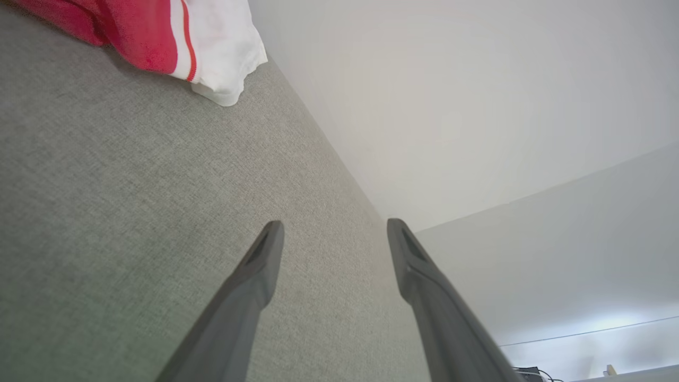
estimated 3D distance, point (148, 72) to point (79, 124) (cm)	6
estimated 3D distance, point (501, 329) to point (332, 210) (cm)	133
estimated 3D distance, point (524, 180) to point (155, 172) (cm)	82
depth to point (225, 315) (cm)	7
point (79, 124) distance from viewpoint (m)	0.12
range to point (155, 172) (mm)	147
